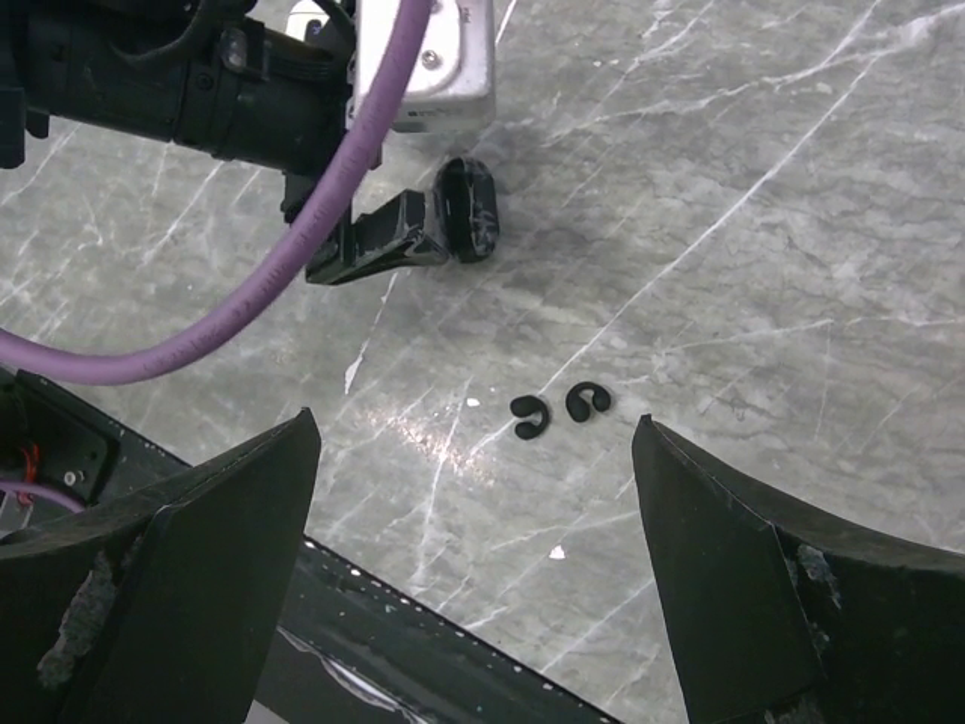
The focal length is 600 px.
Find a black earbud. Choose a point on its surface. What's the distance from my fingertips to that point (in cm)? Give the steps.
Where the fingertips would meet: at (472, 432), depth: about 14.9 cm
Black earbud: at (578, 408), depth: about 35.7 cm
Forward = object depth - fingertip depth = 35.7 - 14.9 = 20.8 cm
Right of the fingertips: about 5.6 cm
Down from the fingertips: about 1.1 cm
Straight-line distance = sqrt(forward^2 + right^2 + down^2) = sqrt(20.8^2 + 5.6^2 + 1.1^2) = 21.6 cm
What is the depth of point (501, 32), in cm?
38.7
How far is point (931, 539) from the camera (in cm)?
31.6
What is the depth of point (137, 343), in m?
0.448
